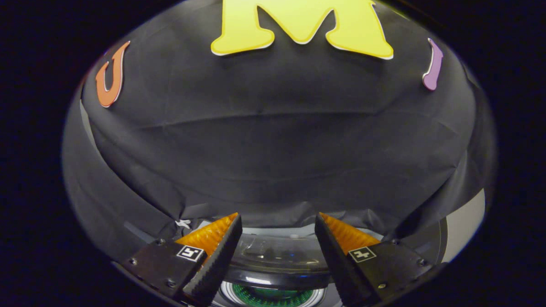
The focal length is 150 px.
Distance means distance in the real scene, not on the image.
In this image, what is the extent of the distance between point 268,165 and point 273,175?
0.157 feet

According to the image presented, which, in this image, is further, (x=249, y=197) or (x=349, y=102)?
(x=249, y=197)

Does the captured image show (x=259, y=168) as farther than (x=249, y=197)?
No

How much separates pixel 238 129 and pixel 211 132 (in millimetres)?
81

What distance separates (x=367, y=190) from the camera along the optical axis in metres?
0.513

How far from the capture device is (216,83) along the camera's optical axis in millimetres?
277

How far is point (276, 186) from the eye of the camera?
51.9 centimetres

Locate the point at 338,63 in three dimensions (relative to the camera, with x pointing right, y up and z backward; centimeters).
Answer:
(13.3, 21.9, -22.8)

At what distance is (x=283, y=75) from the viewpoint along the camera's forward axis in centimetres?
26.3

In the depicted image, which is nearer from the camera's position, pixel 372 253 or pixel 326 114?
pixel 372 253

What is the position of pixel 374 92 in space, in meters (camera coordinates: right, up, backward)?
(0.245, 0.178, -0.267)

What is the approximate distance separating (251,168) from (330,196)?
0.336 m

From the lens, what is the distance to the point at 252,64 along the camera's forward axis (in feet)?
0.806

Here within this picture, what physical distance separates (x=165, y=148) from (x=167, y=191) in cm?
39.1

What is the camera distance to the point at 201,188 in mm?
568

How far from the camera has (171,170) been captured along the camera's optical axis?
516 mm

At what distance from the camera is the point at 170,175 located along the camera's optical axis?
54.2 centimetres

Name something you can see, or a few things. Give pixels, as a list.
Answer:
- clear lid (278, 252)
- washing machine (278, 278)
